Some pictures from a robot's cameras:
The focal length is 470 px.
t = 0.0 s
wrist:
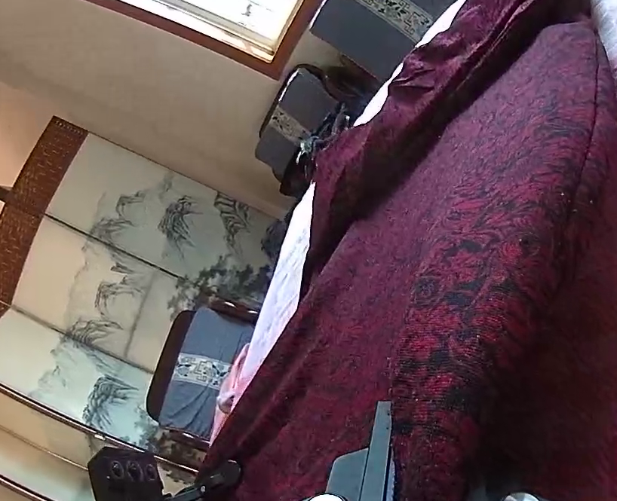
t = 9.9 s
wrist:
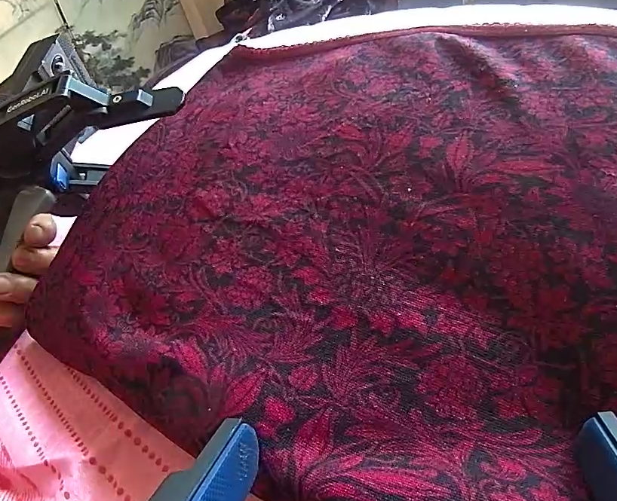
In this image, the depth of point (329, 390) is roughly 0.13 metres.
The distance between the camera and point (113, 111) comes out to 0.26 metres.
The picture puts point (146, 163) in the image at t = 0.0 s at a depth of 2.30 metres.
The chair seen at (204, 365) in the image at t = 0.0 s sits 1.79 metres from the camera.
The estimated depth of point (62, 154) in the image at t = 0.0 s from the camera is 2.18 metres.
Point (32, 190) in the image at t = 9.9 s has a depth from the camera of 0.28 metres.
